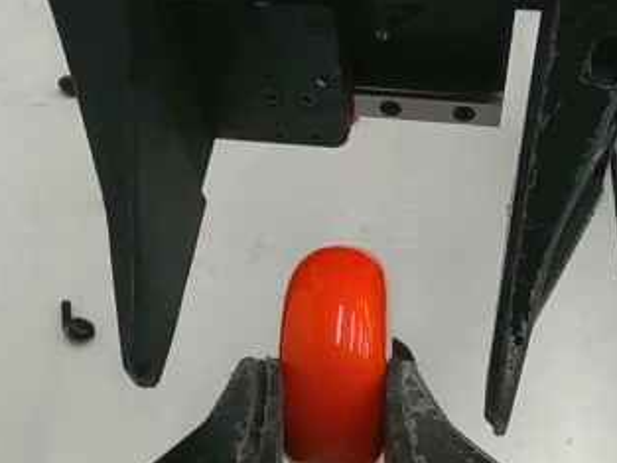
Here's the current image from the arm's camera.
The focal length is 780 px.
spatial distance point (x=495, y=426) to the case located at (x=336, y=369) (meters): 0.050
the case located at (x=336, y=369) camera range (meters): 0.134
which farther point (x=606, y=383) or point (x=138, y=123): point (x=606, y=383)
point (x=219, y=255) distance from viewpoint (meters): 0.501
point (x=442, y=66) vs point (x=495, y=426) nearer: point (x=495, y=426)
